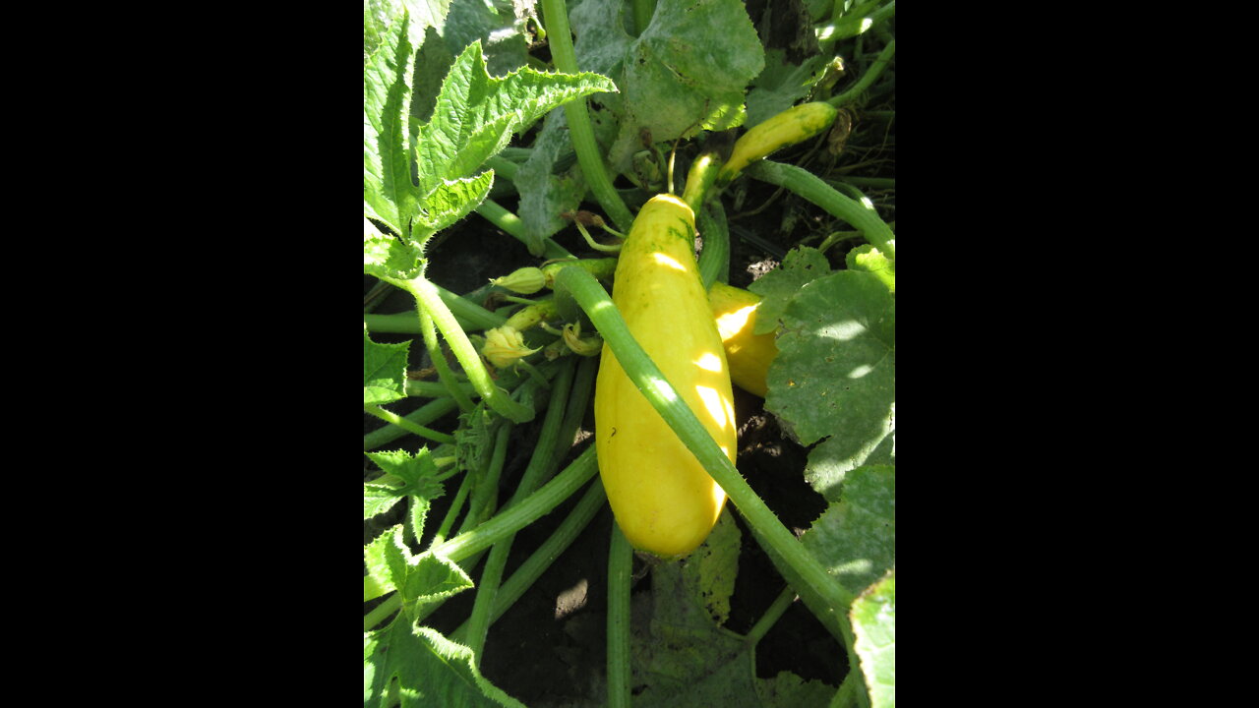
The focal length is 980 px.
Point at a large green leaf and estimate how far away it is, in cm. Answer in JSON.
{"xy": [489, 115], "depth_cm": 50.7}
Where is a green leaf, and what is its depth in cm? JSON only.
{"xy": [388, 131], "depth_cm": 50.1}
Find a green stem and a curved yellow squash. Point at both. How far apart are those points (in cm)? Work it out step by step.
Green stem: pixel (702, 442), depth ≈ 53.4 cm
Curved yellow squash: pixel (692, 368), depth ≈ 62.9 cm
Offset in the image plane ≈ 3.9 cm
Depth offset = 62.9 − 53.4 = 9.5 cm
Total distance = √(offset in the image plane² + depth offset²) = √(3.9² + 9.5²) = 10.3 cm
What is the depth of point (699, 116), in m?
0.73
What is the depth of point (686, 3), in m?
0.68
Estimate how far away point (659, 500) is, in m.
0.60
